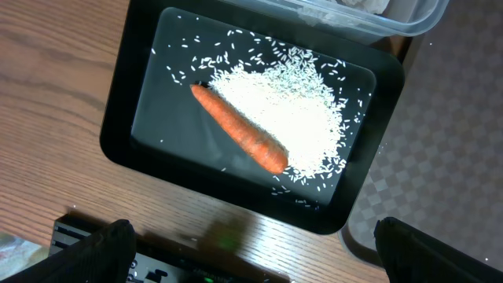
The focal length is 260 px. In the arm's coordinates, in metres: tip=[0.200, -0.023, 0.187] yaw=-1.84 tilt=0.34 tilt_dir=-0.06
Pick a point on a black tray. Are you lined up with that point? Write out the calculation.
Black tray: at (144, 116)
Where the gripper would land: (264, 153)
Error right in the image ~ -0.143 m
Error up in the image ~ 0.037 m
Image right, in the arm's axes = (cos(yaw), sin(yaw)) = (cos(-1.84), sin(-1.84)) = (-0.266, -0.964)
Image up, in the arm's axes = (-sin(yaw), cos(yaw)) = (0.964, -0.266)
Move = error right * image right + error up * image up = -0.143 * (-0.266, -0.964) + 0.037 * (0.964, -0.266) = (0.074, 0.128) m
Target = tip + move = (0.200, -0.023) + (0.074, 0.128) = (0.274, 0.105) m
Length of the move = sqrt(0.074**2 + 0.128**2) = 0.148 m
Lined up (within 0.02 m)? 0.148 >= 0.02, so no
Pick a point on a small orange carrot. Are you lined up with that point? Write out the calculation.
Small orange carrot: at (259, 145)
Where the gripper would land: (264, 153)
Error right in the image ~ -0.006 m
Error up in the image ~ 0.009 m
Image right, in the arm's axes = (cos(yaw), sin(yaw)) = (cos(-1.84), sin(-1.84)) = (-0.266, -0.964)
Image up, in the arm's axes = (-sin(yaw), cos(yaw)) = (0.964, -0.266)
Move = error right * image right + error up * image up = -0.006 * (-0.266, -0.964) + 0.009 * (0.964, -0.266) = (0.010, 0.003) m
Target = tip + move = (0.200, -0.023) + (0.010, 0.003) = (0.210, -0.020) m
Length of the move = sqrt(0.010**2 + 0.003**2) = 0.010 m
Lined up (within 0.02 m)? 0.010 < 0.02, so yes
